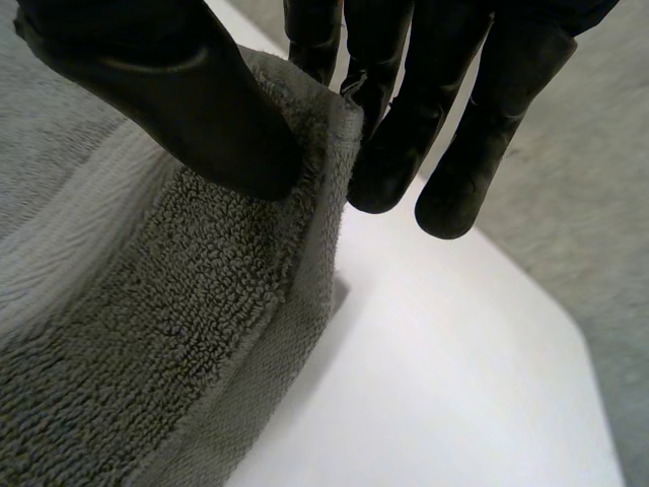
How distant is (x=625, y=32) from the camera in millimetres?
436

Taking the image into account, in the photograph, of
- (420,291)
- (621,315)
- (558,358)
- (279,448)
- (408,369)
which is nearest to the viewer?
(279,448)

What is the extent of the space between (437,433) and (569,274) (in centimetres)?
42.0

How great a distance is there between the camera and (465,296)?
0.384 metres

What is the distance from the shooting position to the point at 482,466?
24.0 centimetres

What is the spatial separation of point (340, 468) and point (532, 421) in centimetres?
20.6

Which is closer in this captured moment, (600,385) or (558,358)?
(558,358)

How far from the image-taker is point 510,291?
1.559 ft

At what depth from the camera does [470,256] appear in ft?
1.555

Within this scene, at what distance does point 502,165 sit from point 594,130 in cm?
10.9

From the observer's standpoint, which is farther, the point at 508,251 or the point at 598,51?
the point at 508,251

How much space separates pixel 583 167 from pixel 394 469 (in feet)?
1.521

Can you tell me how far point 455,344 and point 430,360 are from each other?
0.046m

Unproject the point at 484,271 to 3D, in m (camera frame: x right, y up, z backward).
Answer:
(0.191, -0.037, -0.466)

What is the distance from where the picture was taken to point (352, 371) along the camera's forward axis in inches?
8.87

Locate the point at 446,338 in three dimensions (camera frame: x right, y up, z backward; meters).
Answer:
(0.097, -0.076, -0.309)

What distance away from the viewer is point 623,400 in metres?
0.575

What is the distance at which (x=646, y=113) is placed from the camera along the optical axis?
0.452m

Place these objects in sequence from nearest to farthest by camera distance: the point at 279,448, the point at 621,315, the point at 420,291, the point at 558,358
the point at 279,448 → the point at 420,291 → the point at 558,358 → the point at 621,315

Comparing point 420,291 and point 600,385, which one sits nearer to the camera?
point 420,291

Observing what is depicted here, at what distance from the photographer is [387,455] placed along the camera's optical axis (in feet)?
0.669

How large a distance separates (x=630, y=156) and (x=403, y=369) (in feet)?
1.399

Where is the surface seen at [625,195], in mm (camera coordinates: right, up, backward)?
(375, 55, -488)
